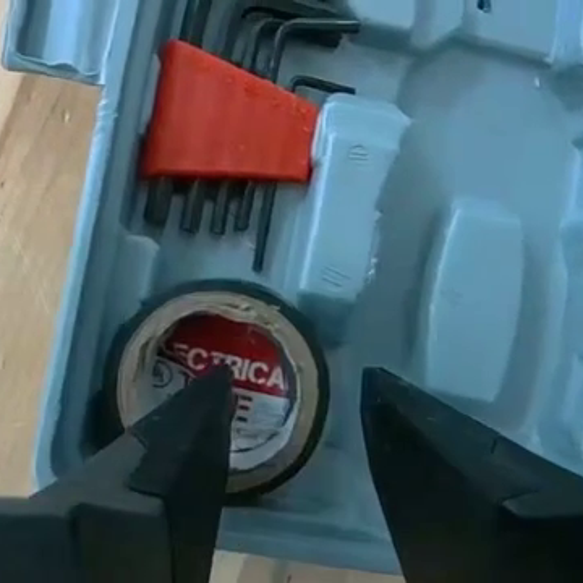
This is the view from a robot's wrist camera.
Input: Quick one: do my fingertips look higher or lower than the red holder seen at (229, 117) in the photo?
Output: lower
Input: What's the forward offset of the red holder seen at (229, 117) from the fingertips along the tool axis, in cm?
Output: 1.5 cm
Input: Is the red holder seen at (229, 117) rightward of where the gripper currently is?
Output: nope
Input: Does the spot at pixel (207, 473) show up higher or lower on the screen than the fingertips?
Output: lower
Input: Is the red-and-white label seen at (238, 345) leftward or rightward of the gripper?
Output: left
